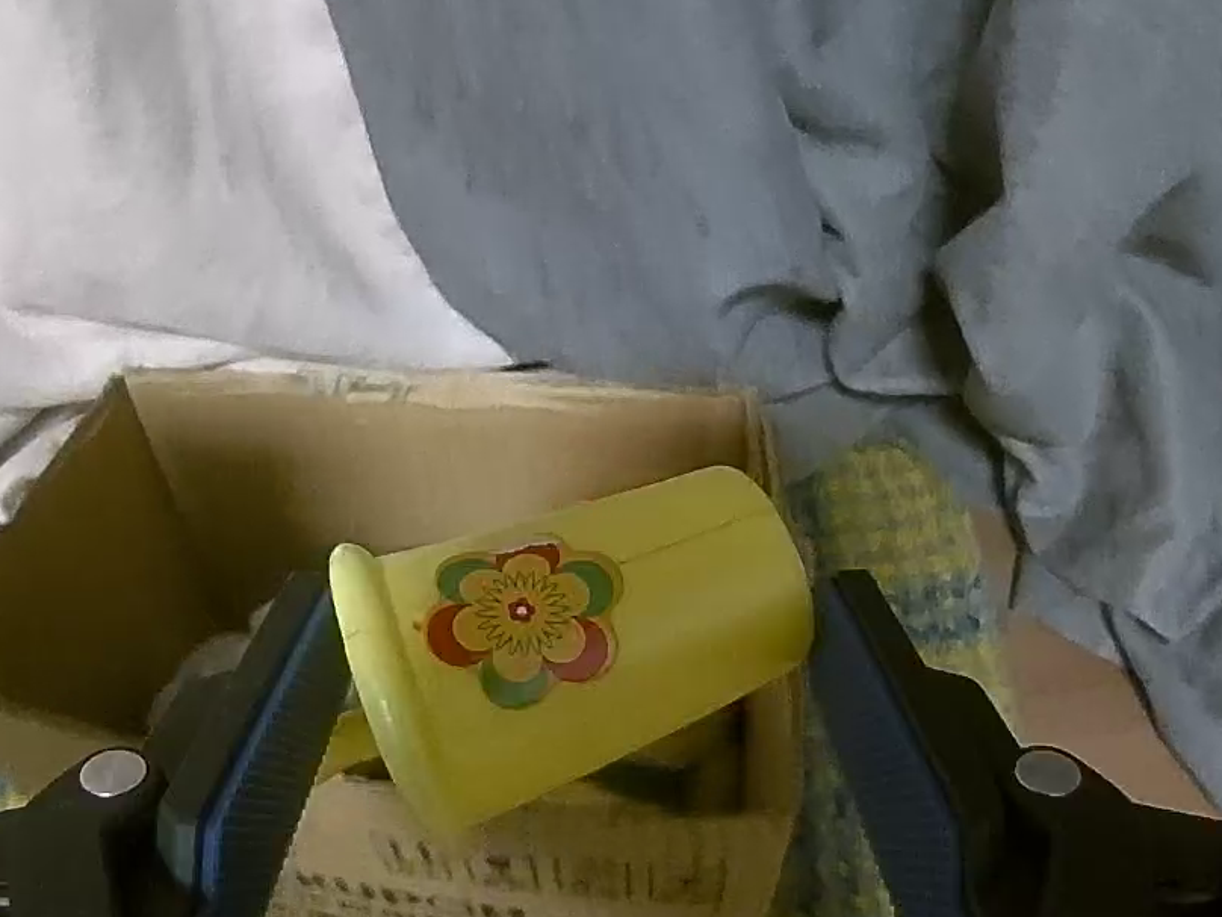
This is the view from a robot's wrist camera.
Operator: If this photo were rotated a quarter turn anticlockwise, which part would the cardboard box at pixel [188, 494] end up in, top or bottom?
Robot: bottom
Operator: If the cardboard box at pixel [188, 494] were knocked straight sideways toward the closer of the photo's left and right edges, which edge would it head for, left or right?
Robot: left
